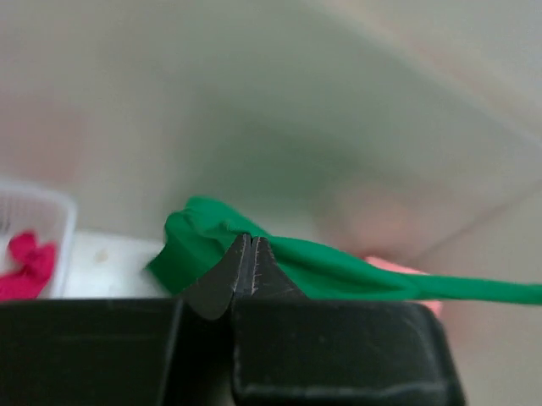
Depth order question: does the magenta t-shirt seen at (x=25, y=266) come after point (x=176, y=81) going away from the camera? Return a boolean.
true
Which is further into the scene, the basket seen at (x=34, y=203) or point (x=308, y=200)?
point (x=308, y=200)
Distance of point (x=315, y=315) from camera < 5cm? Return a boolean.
true
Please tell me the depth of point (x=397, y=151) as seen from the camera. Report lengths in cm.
62cm
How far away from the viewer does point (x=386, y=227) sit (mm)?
843mm
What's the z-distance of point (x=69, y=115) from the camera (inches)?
18in
